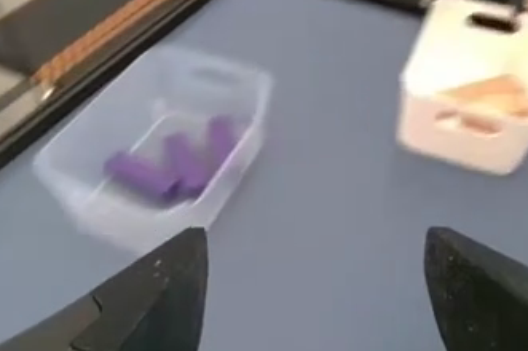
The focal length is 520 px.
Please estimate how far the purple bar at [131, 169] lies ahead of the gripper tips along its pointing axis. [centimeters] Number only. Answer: 37.6
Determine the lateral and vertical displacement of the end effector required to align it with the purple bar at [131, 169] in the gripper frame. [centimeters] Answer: left: 14.8, then down: 11.7
